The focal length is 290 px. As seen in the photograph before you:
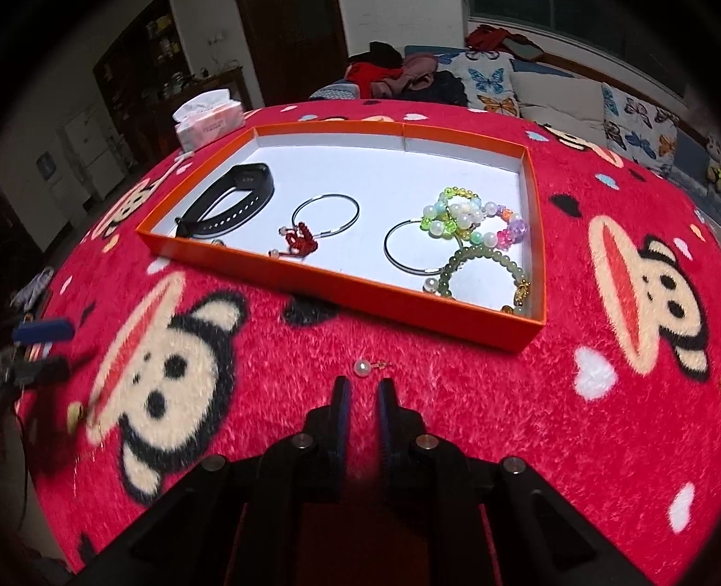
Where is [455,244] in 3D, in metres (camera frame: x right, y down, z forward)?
(0.059, -0.031, 0.172)

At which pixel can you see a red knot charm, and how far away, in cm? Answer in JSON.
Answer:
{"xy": [299, 241], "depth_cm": 17.9}

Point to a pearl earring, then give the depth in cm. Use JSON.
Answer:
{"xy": [364, 367], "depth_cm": 13.0}

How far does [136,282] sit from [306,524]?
0.232 metres

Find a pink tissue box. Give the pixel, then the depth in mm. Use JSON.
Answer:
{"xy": [209, 119], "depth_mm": 372}

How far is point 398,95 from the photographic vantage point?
1.189 metres

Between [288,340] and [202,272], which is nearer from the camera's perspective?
[288,340]

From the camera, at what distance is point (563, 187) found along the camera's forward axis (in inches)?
8.17

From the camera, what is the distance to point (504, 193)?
0.659 feet

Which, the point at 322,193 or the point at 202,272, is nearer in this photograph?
the point at 202,272

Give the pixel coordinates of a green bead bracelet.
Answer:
[483, 271]

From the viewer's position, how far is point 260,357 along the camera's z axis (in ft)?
0.461

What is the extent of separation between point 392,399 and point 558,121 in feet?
5.590

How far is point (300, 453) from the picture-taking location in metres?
0.070

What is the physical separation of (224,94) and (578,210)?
1.890 ft

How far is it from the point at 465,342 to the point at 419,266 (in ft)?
0.174

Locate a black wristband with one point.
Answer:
(230, 201)

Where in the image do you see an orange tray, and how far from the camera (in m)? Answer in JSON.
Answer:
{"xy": [342, 285], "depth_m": 0.133}

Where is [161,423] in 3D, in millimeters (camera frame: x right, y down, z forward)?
(-111, 71, 119)

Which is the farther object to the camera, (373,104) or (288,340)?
(373,104)

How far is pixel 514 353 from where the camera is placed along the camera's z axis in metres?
0.127

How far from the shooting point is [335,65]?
1.672 metres

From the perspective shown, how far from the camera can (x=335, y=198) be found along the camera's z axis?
8.48 inches
